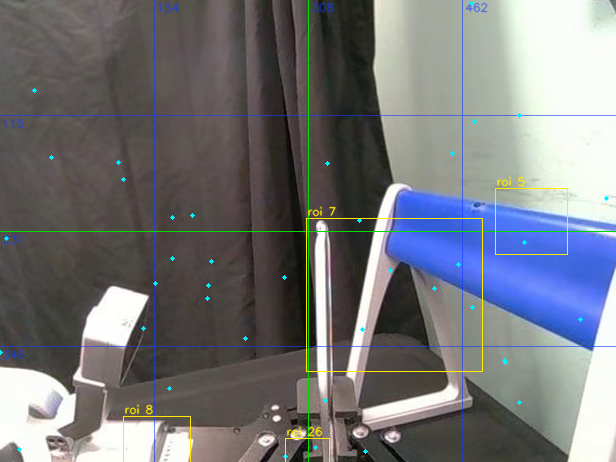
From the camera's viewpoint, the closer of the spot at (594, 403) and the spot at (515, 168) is the spot at (594, 403).
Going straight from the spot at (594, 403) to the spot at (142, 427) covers 11.4 in.
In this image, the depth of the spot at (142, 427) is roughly 13.0 in.
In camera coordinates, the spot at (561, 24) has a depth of 27.9 in.
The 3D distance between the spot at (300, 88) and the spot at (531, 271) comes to 27.4 in.
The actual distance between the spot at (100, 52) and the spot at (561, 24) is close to 39.9 in.
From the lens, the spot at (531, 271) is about 11.9 in away.
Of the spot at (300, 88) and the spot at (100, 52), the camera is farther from the spot at (100, 52).
